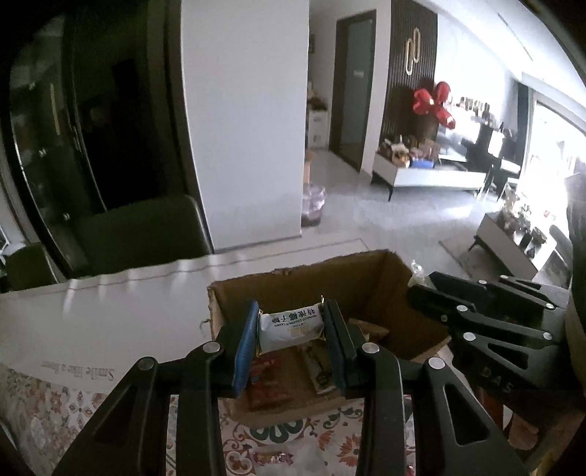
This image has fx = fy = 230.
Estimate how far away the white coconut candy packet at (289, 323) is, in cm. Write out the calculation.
Real size ≈ 1.9 cm
Edges: (287, 310), (294, 345)
Size in the image = √((294 - 287)² + (345 - 310)²) = 36 px
Depth = focal length · real size / size in the image = 230 · 1.9 / 36 = 12.1 cm
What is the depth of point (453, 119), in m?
1.551
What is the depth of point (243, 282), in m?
0.241
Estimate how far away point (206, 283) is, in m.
0.416
